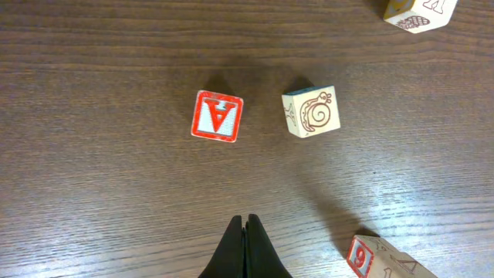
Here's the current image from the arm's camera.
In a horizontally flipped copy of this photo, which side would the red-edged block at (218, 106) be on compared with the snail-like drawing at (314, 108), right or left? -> Right.
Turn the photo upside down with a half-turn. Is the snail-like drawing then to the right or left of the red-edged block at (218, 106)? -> Left.
